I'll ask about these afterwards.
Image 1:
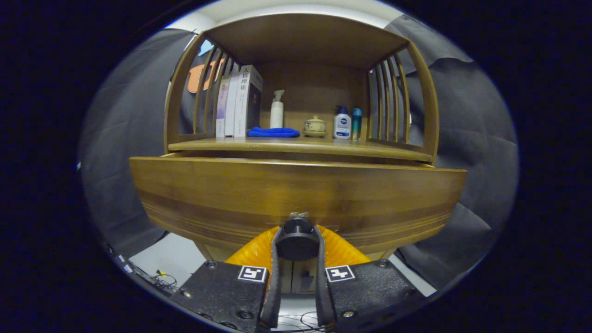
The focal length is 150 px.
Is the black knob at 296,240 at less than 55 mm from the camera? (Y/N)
N
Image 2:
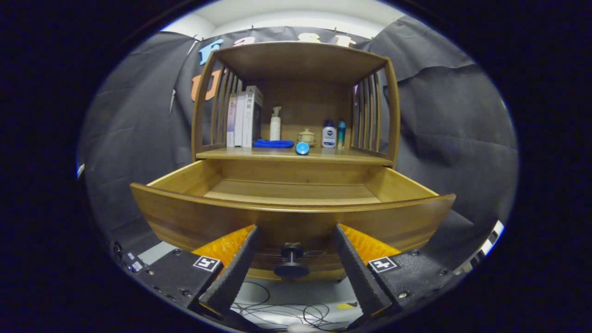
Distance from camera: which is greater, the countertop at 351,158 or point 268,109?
point 268,109
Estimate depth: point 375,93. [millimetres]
387
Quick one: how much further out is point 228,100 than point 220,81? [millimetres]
91
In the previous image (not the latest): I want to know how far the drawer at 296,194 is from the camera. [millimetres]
136
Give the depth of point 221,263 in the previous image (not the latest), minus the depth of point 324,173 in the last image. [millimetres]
-395
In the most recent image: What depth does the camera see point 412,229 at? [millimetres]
149
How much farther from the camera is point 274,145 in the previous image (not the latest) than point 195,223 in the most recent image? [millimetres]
70
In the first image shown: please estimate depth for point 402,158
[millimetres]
211
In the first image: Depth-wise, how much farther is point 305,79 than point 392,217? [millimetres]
328
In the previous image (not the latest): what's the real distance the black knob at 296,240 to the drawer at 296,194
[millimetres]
50
